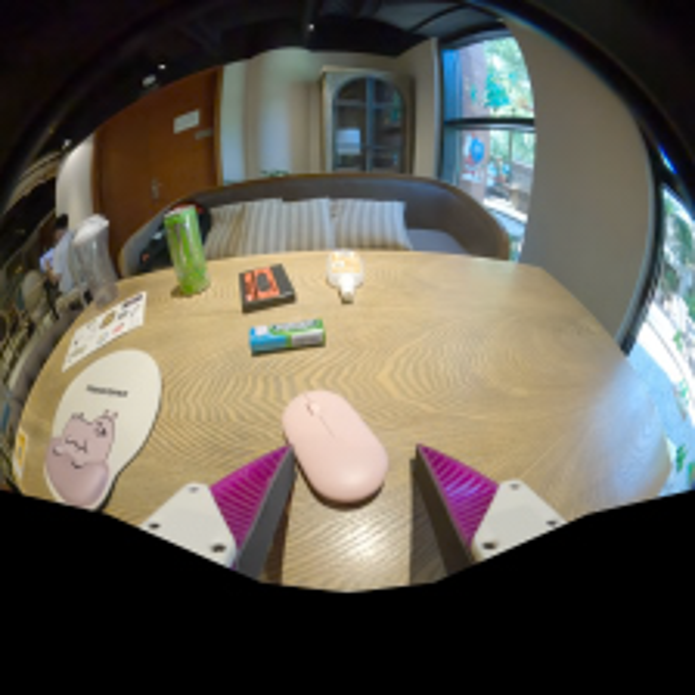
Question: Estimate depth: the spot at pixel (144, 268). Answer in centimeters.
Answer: 97.6 centimeters

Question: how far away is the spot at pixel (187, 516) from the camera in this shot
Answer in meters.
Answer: 0.072 meters

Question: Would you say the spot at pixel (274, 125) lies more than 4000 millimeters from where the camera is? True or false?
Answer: False

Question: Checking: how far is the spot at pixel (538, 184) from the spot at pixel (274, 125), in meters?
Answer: 2.391 meters

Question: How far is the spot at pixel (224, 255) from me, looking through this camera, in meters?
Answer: 1.107 meters

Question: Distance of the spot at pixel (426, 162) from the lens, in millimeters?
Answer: 1838 millimeters

